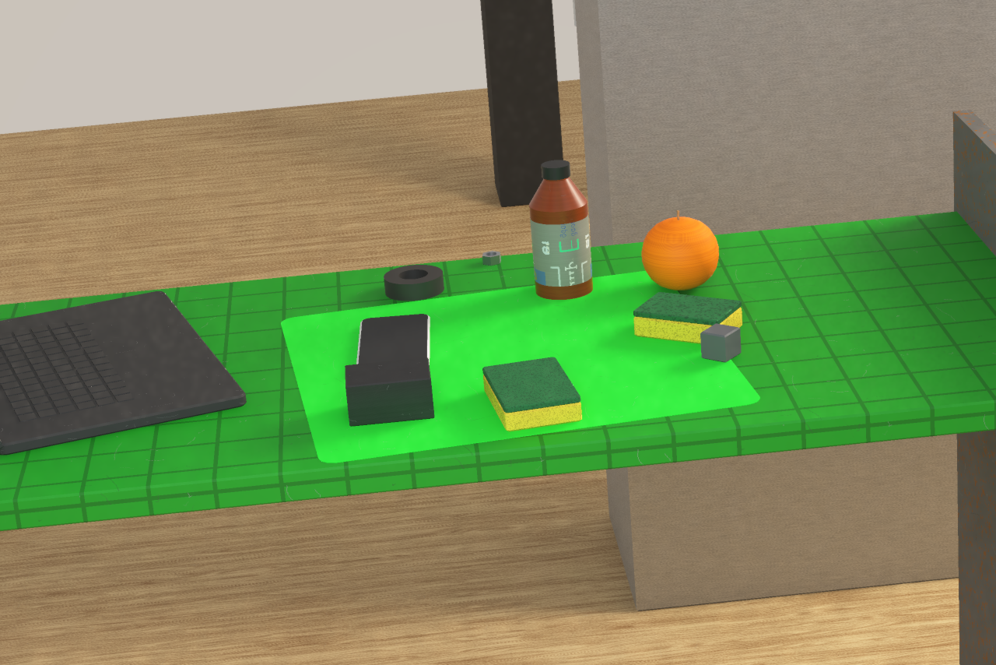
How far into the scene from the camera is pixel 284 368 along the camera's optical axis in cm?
241.4

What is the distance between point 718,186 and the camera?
3.597 metres

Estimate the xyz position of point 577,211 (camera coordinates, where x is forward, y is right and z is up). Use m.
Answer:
(2.515, 0.083, 0.126)

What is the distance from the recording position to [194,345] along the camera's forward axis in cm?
246.3

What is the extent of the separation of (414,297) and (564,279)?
166 mm

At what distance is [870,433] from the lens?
86.48 inches

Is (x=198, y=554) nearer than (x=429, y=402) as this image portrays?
No

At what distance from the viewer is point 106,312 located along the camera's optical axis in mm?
2581

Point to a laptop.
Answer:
(105, 372)

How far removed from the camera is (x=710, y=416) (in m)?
2.211

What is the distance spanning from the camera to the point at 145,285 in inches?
218.88

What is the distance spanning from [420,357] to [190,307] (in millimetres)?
346

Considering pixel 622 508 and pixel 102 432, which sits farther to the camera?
pixel 622 508

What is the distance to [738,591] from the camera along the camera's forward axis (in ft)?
12.566

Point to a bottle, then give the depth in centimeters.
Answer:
(560, 236), 251.7 centimeters

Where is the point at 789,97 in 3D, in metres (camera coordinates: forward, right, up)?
(3.559, 0.431, 0.347)

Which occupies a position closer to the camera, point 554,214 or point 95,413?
point 95,413

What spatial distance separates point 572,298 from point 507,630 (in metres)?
1.365

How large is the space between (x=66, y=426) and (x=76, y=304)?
39.2 centimetres
